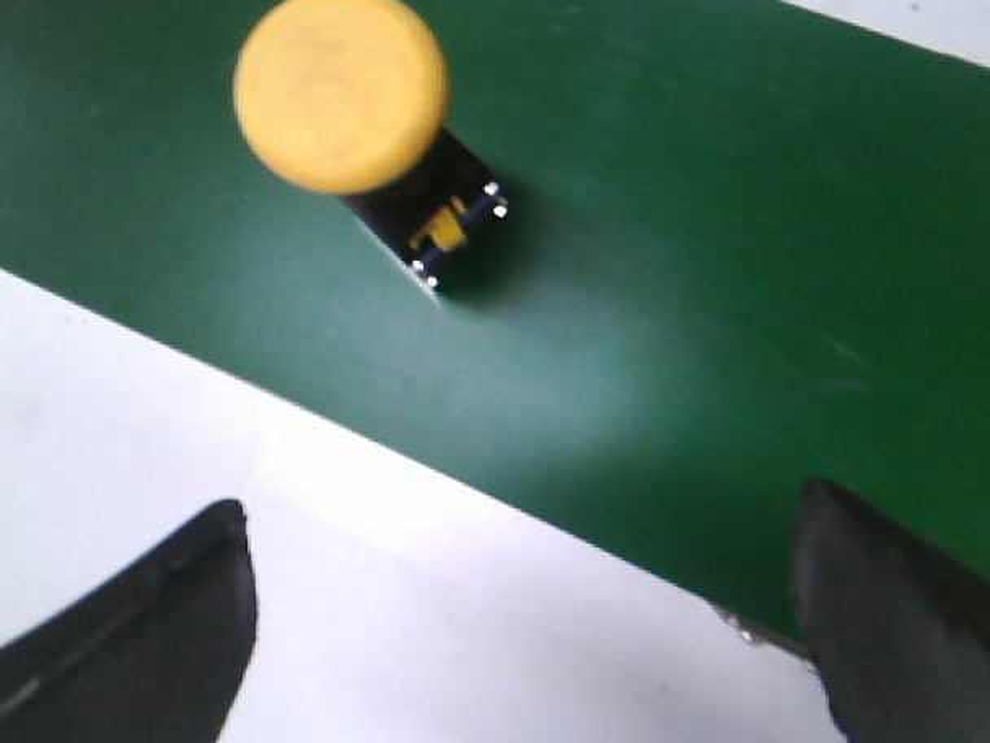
Whether the yellow button seen at column 342, row 74 is to the gripper's right.

no

if the hand moves 2 centimeters straight ahead, does it still fall short of the yellow button seen at column 342, row 74

yes

